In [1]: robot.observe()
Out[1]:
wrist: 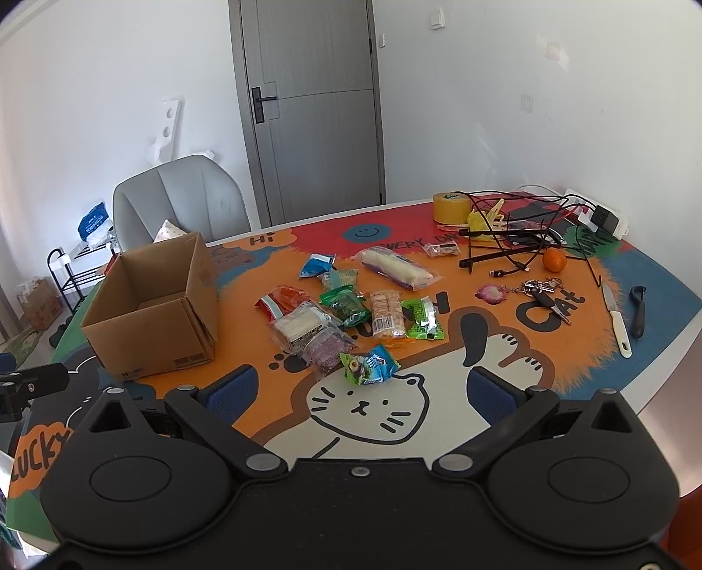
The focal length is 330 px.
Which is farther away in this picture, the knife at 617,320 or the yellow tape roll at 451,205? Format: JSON {"value": "yellow tape roll"}
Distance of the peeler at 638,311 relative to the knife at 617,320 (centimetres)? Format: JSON {"value_cm": 5.1}
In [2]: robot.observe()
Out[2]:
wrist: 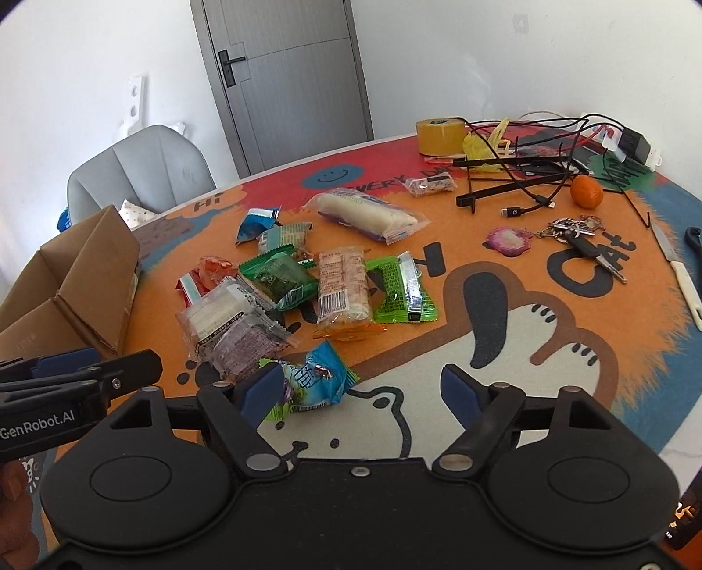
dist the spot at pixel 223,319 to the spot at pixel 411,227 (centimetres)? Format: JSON {"value_cm": 18.2}
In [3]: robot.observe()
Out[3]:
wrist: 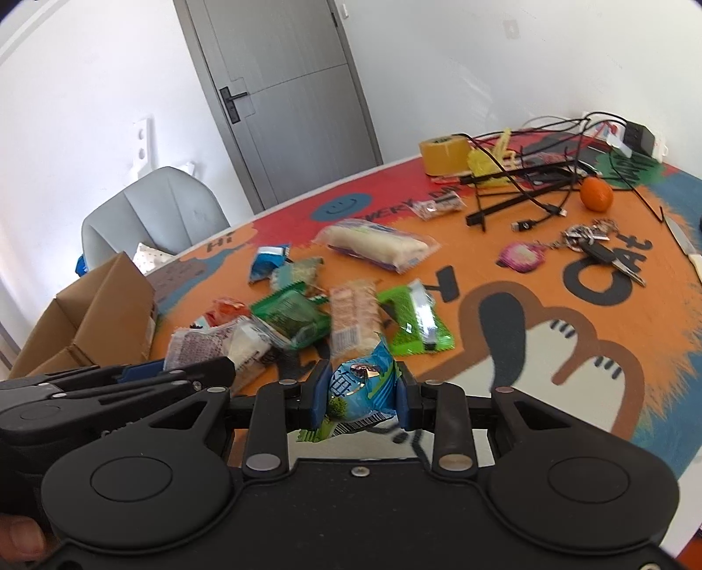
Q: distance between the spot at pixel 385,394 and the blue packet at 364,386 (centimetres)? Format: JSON {"value_cm": 0.8}
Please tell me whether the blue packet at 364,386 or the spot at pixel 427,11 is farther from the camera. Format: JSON {"value": "spot at pixel 427,11"}
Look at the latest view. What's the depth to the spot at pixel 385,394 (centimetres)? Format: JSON {"value_cm": 11.8}
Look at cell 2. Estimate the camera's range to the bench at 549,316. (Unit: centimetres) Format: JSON {"value_cm": 21.6}
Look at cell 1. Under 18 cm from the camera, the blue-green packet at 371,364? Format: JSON {"value": false}
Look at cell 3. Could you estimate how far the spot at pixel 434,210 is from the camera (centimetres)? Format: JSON {"value_cm": 36.9}
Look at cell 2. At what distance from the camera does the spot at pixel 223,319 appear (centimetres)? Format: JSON {"value_cm": 23.5}
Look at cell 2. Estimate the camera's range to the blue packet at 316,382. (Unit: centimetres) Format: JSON {"value_cm": 18.5}
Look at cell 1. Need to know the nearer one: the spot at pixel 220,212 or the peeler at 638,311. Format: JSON {"value": "peeler at 638,311"}
